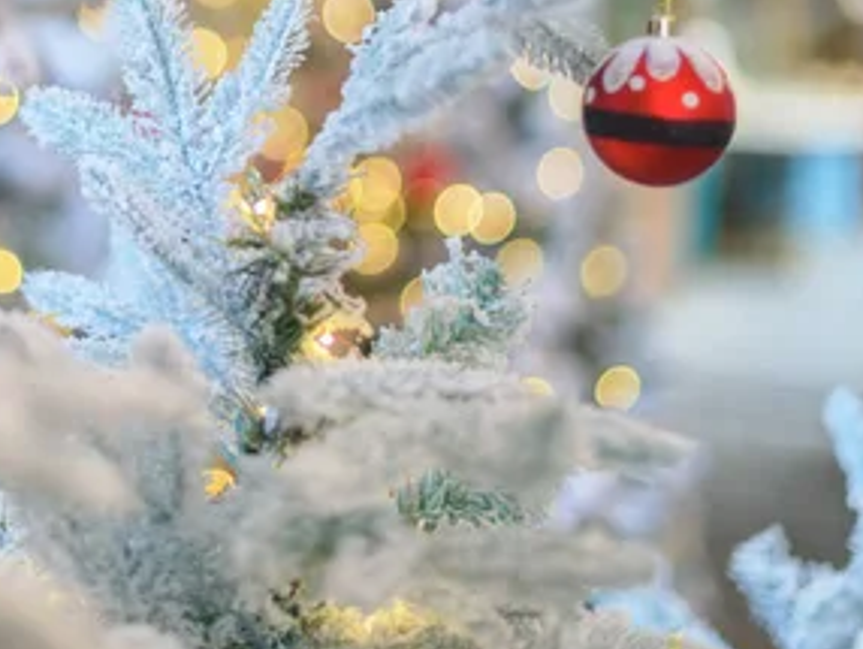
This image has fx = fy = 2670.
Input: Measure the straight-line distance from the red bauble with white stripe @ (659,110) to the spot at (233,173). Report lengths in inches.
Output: 6.9 inches
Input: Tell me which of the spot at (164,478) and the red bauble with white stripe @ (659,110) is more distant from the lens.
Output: The red bauble with white stripe @ (659,110)
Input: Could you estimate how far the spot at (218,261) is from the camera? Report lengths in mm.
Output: 951 millimeters
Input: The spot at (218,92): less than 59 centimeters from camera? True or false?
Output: False
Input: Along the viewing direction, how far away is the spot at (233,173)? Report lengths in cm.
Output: 97.2 centimeters
